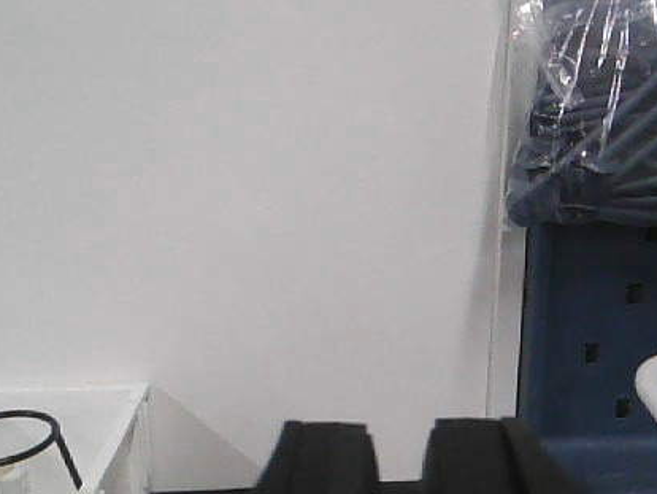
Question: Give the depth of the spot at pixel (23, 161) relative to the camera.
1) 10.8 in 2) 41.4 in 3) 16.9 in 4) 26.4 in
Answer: 4

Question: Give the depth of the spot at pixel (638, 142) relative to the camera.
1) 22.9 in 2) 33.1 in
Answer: 1

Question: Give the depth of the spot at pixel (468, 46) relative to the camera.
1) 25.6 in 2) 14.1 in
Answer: 1

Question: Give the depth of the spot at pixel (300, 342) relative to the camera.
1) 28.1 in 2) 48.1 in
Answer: 1

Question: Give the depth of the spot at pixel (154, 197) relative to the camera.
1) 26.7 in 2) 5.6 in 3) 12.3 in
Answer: 1

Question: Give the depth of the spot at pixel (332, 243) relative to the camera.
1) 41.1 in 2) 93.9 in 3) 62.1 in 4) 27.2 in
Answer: 4

